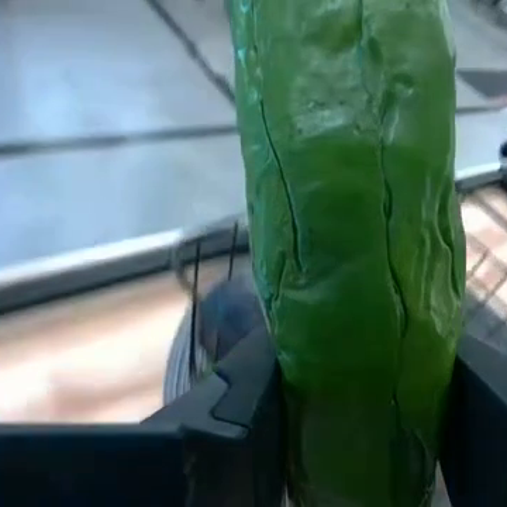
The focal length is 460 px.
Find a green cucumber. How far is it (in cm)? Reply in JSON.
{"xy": [348, 224], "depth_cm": 7.0}
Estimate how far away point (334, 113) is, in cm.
6.8
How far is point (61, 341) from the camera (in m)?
0.33
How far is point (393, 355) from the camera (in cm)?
7.3
